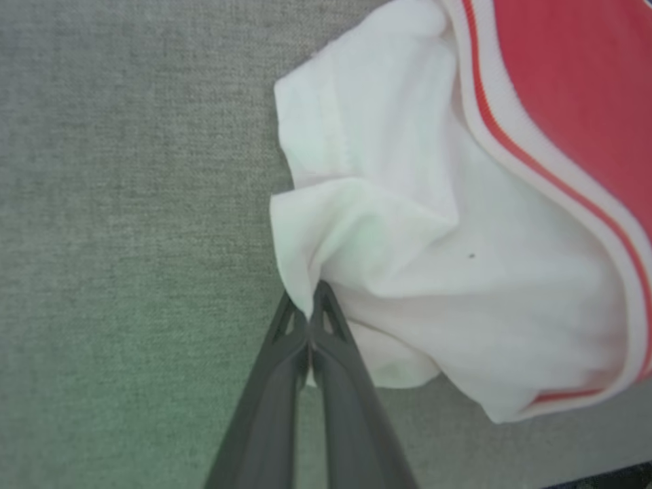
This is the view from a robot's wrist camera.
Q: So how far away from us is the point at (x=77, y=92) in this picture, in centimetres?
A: I'd estimate 8.3 cm.
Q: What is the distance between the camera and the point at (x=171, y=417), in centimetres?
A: It's about 10.0 cm away.
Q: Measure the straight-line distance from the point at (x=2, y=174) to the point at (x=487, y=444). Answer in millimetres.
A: roughly 178 mm
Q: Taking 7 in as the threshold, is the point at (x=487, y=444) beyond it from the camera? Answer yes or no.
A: no
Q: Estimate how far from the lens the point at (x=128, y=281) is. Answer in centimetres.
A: That's 9.1 cm.
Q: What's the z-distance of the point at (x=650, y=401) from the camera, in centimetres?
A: Somewhere near 14.0 cm.
